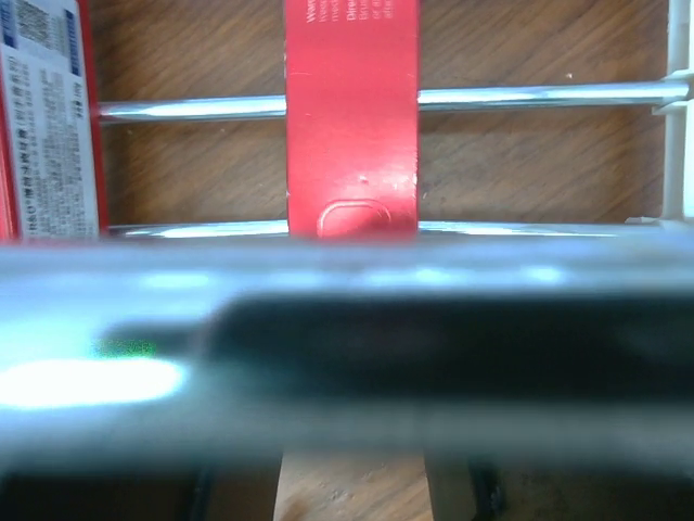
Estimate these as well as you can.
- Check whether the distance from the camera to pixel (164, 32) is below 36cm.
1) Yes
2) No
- 1
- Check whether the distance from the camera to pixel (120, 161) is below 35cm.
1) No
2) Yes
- 2
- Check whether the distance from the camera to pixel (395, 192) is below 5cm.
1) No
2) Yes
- 1
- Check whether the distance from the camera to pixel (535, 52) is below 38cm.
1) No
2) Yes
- 2
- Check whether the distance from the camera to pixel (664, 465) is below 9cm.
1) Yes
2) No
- 1
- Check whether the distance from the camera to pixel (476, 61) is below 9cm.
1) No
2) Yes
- 1
